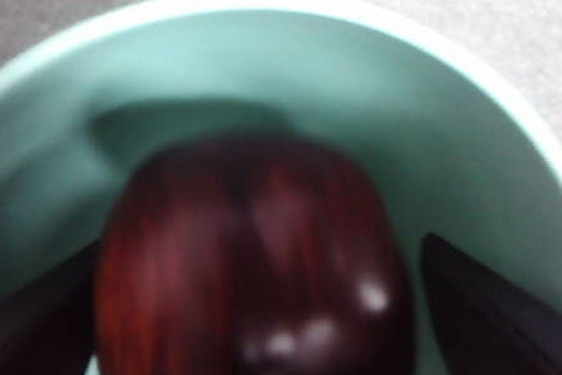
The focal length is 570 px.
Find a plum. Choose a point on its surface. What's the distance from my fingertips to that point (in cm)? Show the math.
Where the fingertips would meet: pixel (273, 253), depth ≈ 12.3 cm
Plum: pixel (253, 284), depth ≈ 8.3 cm
Forward = object depth - fingertip depth = 8.3 - 12.3 = -4.0 cm
Right of the fingertips ≈ -0.3 cm
Down from the fingertips ≈ -0.5 cm
Straight-line distance = sqrt(forward^2 + right^2 + down^2) = sqrt((-4.0)^2 + (-0.3)^2 + (-0.5)^2) = 4.0 cm
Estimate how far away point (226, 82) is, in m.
0.129
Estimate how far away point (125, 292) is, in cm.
8.7
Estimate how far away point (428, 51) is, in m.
0.098
